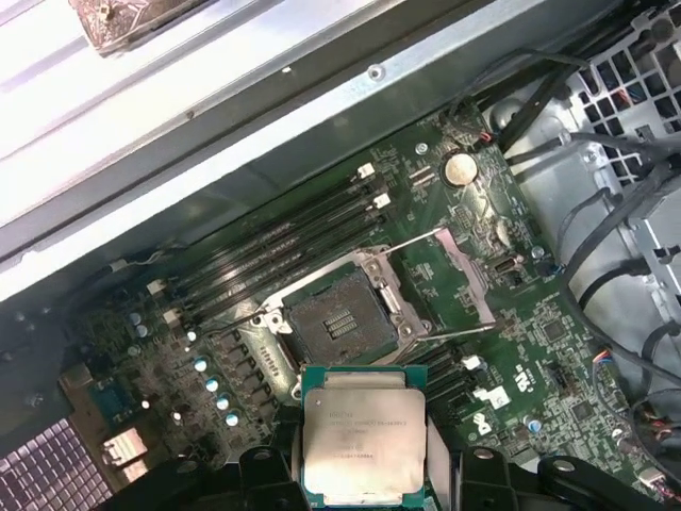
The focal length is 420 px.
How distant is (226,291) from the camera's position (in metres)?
0.276

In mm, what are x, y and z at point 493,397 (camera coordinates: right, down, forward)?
(104, 91, 282)

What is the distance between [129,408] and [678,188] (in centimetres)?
33.6

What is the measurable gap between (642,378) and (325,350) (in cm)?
21.4

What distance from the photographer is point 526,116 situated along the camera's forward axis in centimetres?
27.7

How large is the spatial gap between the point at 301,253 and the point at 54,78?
0.219 meters

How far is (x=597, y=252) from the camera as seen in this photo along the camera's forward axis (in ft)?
0.947

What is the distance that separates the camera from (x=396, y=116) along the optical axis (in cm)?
23.5

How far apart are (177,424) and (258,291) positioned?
10.5cm

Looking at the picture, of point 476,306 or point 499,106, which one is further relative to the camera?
point 499,106

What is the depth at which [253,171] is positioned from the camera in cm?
18.6

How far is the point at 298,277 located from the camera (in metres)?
0.275

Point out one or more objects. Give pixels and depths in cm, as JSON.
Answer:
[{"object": "open socket", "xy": [333, 318], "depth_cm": 27.5}, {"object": "cpu", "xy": [365, 437], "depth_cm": 14.9}]

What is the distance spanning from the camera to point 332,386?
15.0 cm

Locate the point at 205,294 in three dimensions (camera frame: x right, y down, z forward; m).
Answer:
(-0.087, 0.021, 0.276)

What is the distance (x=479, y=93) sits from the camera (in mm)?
282

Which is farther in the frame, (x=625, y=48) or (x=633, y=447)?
(x=633, y=447)

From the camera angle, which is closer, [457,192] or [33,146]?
[457,192]
